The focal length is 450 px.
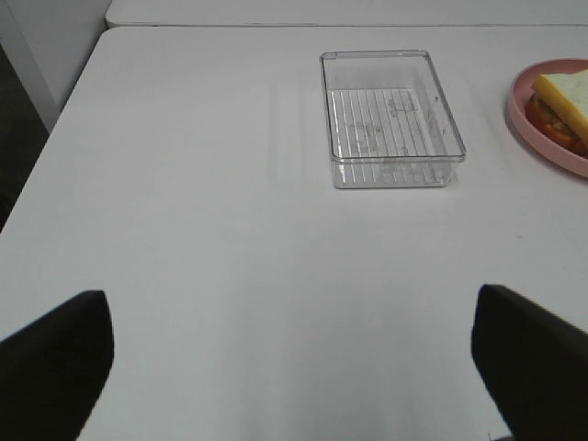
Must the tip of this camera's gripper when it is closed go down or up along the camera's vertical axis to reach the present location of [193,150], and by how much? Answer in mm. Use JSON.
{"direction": "up", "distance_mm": 89}

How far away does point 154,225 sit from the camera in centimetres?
44.9

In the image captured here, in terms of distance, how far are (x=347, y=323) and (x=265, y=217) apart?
13.6 cm

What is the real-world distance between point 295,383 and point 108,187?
0.925ft

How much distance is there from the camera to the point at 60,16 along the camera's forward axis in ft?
1.88

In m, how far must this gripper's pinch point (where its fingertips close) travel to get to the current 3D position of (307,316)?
0.27

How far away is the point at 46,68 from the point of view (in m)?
0.55

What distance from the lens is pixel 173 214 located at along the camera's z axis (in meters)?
0.46

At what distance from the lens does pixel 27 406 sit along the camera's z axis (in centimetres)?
8.5

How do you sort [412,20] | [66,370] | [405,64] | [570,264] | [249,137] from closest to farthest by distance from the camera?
[66,370]
[570,264]
[249,137]
[405,64]
[412,20]

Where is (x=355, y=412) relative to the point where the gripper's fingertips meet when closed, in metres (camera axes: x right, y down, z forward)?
(0.047, 0.125, 0.216)

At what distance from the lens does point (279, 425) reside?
1.086 feet

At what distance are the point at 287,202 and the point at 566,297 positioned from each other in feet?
0.88

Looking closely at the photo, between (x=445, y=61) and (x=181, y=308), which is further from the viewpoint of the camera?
(x=445, y=61)

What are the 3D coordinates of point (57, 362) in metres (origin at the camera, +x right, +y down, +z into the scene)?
(-0.049, 0.034, 0.095)

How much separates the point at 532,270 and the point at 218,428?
0.995 ft

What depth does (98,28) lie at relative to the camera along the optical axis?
0.68 m

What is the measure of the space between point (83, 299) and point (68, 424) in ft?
0.09

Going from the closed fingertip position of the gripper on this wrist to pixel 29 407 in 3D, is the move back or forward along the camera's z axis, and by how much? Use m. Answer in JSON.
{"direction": "back", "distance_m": 0.035}

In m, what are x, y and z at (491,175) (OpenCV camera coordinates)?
(0.217, -0.028, 0.496)

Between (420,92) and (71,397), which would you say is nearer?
(71,397)

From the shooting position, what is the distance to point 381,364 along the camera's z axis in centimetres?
36.0

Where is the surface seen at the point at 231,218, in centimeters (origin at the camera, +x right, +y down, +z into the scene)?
(-6.1, 1.8, 45.5)

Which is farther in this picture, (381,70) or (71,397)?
(381,70)

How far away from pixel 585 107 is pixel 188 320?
1.524ft

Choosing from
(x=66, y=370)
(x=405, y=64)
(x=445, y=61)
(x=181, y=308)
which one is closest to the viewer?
(x=66, y=370)

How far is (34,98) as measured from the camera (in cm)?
55.9
